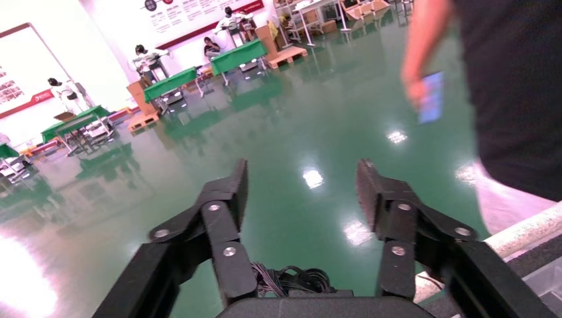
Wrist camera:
camera range to the spot at (254, 61): 6.79m
viewer distance to the spot at (230, 14): 7.04m
the spot at (368, 106) depth: 3.03m
distance the spot at (350, 124) to the spot at (368, 106): 0.39m
the spot at (293, 38) depth value: 7.63m
farther item, the spot at (94, 189) vs the spot at (205, 122): the spot at (205, 122)
